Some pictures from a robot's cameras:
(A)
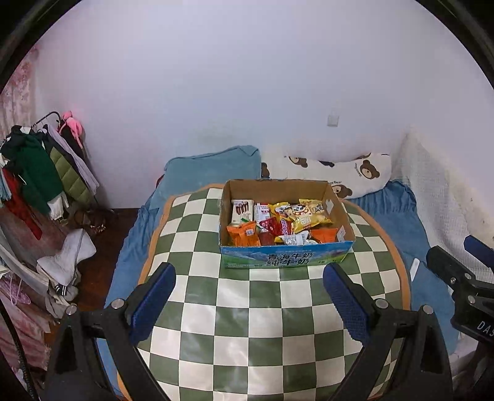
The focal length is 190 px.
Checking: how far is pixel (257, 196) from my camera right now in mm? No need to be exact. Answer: 624 millimetres
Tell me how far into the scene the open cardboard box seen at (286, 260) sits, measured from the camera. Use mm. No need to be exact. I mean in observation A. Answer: 454 millimetres
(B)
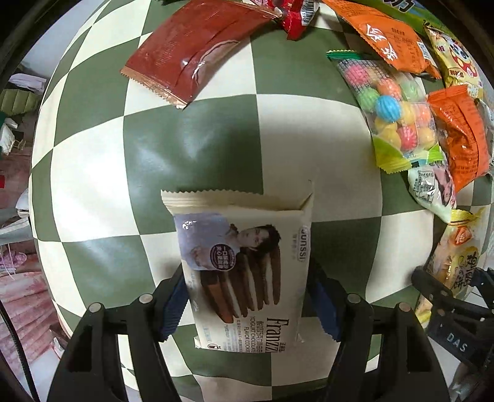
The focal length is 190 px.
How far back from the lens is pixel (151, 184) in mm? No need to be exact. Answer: 91 millimetres
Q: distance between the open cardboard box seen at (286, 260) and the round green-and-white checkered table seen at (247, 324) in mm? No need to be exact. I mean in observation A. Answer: 183 millimetres
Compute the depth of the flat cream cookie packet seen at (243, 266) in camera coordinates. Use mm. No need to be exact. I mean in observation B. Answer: 78 millimetres
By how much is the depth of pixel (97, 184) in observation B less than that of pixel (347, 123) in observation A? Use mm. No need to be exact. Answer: 1037 millimetres
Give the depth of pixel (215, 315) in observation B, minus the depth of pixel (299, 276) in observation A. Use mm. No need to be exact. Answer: -383 millimetres
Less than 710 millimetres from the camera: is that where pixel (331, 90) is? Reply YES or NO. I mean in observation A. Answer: NO
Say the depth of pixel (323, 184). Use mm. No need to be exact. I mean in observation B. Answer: 94 millimetres
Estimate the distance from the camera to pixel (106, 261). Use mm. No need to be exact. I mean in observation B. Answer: 96 millimetres
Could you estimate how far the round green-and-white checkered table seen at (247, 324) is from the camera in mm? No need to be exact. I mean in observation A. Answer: 385 millimetres
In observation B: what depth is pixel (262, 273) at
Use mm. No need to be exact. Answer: 79 millimetres
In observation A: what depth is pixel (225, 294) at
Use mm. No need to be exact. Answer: 430 millimetres
